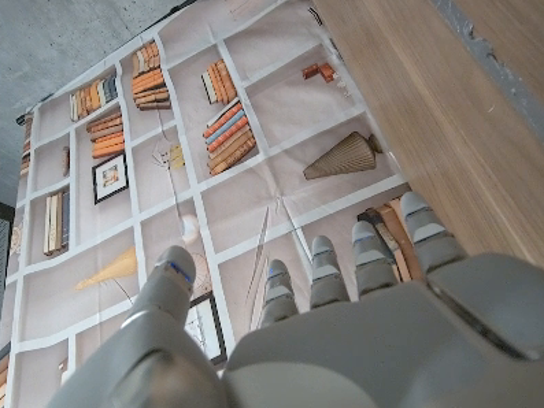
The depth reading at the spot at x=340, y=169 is 53.2 centimetres.
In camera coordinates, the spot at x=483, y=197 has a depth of 31.2 centimetres.
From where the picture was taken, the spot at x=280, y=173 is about 56.0 centimetres away.
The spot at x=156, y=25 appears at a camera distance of 89.3 centimetres.
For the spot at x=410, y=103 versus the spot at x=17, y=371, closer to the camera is the spot at x=410, y=103.
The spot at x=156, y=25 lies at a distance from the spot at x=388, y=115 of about 73.7 centimetres.
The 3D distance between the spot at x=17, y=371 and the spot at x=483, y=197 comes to 78.6 centimetres.
